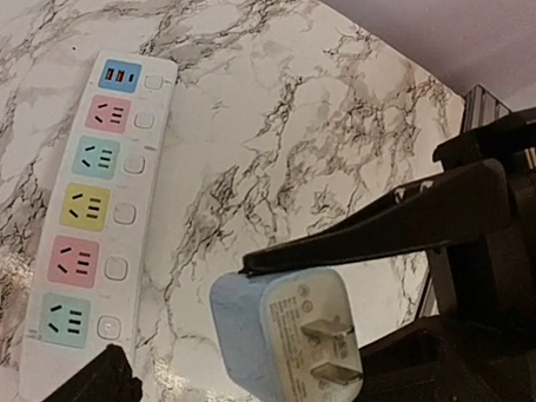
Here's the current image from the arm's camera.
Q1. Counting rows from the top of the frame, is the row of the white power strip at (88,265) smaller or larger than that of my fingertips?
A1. smaller

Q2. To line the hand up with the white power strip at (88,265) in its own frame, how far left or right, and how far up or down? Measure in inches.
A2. 5.3 in left; 3.2 in down

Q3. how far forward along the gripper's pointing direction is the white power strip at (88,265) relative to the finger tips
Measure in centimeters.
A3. around 13.3 cm

